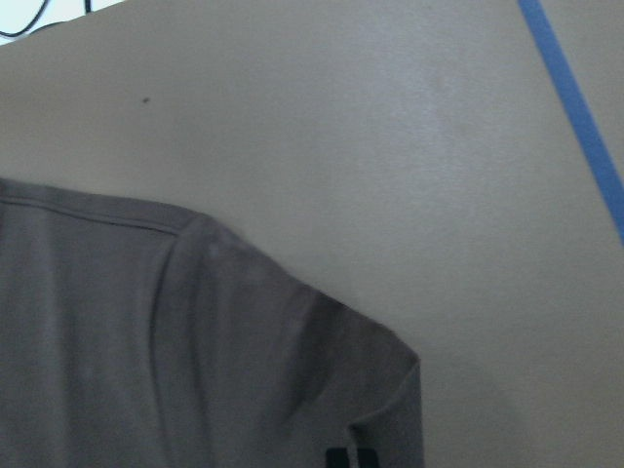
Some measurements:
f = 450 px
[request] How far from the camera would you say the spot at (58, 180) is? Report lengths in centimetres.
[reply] 26.3
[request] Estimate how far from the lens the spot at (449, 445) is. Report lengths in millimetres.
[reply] 185
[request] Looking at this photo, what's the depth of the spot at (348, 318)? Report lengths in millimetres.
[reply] 207
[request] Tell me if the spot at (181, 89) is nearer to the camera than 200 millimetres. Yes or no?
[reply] no
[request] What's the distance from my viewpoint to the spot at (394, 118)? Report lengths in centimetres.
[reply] 23.0
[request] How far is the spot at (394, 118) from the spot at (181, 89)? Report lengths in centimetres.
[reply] 12.5
